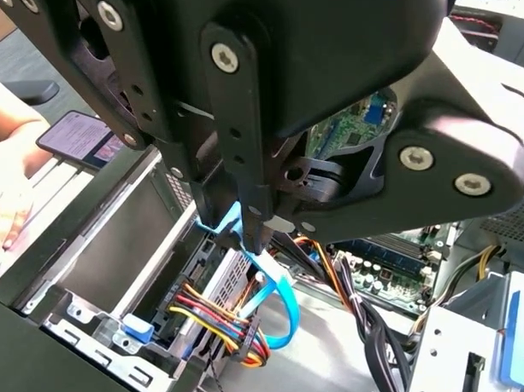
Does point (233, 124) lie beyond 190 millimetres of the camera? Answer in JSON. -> {"value": false}
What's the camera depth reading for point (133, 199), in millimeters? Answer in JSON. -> {"value_mm": 265}
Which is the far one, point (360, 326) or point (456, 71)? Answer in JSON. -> {"value": "point (360, 326)"}
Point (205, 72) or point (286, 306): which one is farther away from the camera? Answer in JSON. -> {"value": "point (286, 306)"}
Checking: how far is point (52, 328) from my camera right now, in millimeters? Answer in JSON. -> {"value_mm": 175}
